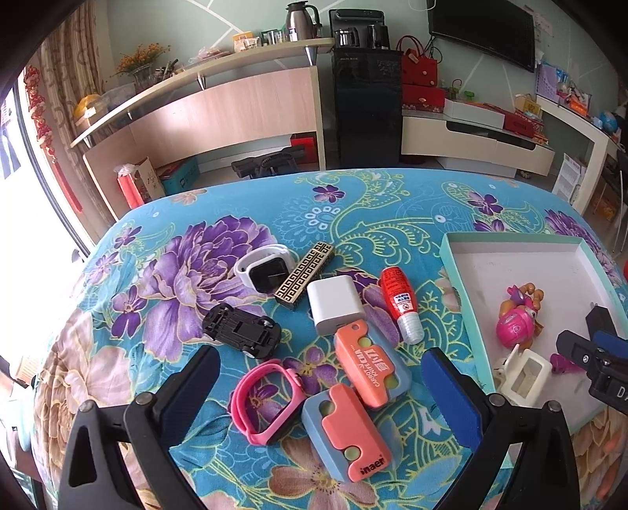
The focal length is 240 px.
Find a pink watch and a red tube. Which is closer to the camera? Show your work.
Pink watch: at (280, 425), depth ≈ 13.8 cm
Red tube: at (400, 296), depth ≈ 20.2 cm
Comparison: 13.8 < 20.2
Closer: pink watch
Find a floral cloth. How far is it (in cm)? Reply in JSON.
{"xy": [162, 266], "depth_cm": 27.3}
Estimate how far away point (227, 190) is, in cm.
38.0
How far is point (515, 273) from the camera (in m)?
0.215
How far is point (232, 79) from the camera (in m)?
1.033
